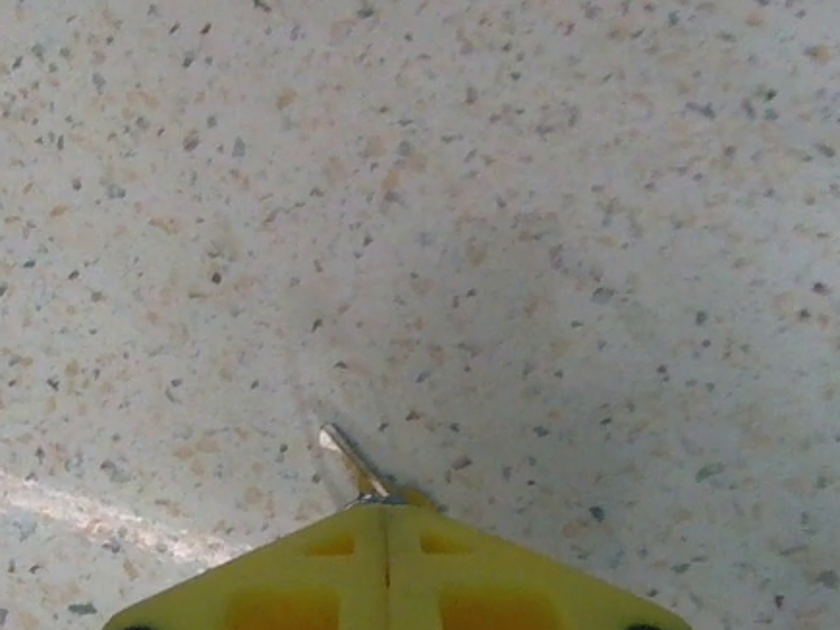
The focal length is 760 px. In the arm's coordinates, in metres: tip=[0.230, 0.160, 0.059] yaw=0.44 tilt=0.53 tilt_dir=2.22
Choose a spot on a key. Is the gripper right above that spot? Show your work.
Key: at (358, 466)
Going straight down, the gripper lands at: (419, 464)
Error right in the image ≈ -0.012 m
Error up in the image ≈ 0.000 m
Image right, in the arm's axes = (cos(yaw), sin(yaw)) = (cos(0.44), sin(0.44)) = (0.905, 0.426)
Image up, in the arm's axes = (-sin(yaw), cos(yaw)) = (-0.426, 0.905)
Move = error right * image right + error up * image up = -0.012 * (0.905, 0.426) + 0.000 * (-0.426, 0.905) = (-0.011, -0.005) m
Target = tip + move = (0.230, 0.160) + (-0.011, -0.005) = (0.219, 0.155) m
Length of the move = sqrt((-0.011)^2 + (-0.005)^2) = 0.012 m
Lined up (within 0.02 m)? 0.012 < 0.02, so yes
